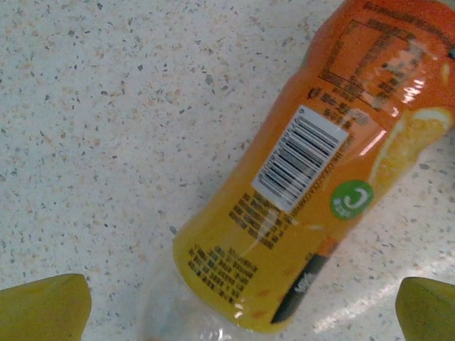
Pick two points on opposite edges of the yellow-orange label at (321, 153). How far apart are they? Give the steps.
True size ≈ 12.1 cm
Edges: (200, 297), (446, 7)
Apparent size = √((446 - 200)² + (297 - 7)²) = 380 px
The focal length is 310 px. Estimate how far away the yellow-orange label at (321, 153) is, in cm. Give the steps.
Distance from the camera = focal length × true size / apparent size = 310 × 12.1 / 380 = 9.9 cm
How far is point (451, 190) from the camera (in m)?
0.15
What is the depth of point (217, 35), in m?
0.16
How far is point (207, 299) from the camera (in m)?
0.11
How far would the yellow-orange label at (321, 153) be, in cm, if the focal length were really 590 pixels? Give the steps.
Distance from the camera = focal length × true size / apparent size = 590 × 12.1 / 380 = 18.8 cm
